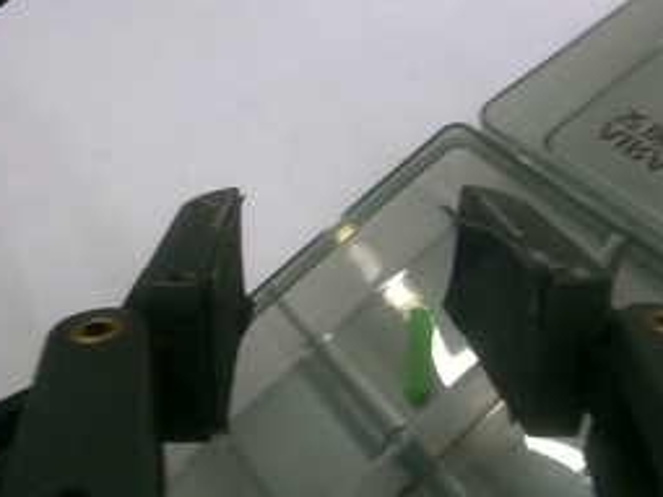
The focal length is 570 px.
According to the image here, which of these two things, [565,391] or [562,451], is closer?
[565,391]

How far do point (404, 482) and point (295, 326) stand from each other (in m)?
0.056

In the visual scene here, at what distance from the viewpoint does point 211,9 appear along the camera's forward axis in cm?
26.2

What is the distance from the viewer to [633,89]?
0.185 meters

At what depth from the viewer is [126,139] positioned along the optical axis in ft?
0.773

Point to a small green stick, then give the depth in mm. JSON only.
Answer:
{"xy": [422, 355], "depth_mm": 160}

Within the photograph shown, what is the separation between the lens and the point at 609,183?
171 millimetres

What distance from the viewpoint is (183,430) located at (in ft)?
0.264

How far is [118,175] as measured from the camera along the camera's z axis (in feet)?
0.743

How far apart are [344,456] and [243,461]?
3.0 cm

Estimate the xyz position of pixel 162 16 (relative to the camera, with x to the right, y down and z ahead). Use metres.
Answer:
(-0.082, -0.112, 0.269)

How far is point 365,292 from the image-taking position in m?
0.175

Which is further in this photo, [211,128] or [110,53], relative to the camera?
[110,53]

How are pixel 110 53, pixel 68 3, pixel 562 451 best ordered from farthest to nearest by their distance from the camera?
pixel 68 3
pixel 110 53
pixel 562 451

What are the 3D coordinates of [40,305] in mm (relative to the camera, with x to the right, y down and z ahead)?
(-109, 21, 206)

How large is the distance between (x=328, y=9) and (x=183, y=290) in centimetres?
19.9

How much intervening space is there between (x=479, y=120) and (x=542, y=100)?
0.070 feet

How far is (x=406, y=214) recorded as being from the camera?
0.185m
